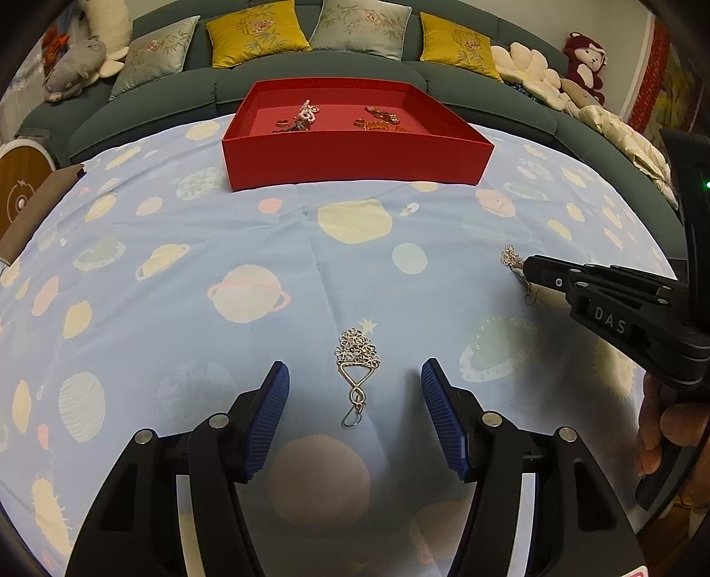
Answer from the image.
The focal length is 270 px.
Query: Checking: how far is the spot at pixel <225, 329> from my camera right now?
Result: The scene depth at the spot at pixel <225, 329> is 13.8 cm.
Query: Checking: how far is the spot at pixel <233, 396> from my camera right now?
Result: The scene depth at the spot at pixel <233, 396> is 11.9 cm.
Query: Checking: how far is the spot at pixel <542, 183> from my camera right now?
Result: The scene depth at the spot at pixel <542, 183> is 28.9 cm.
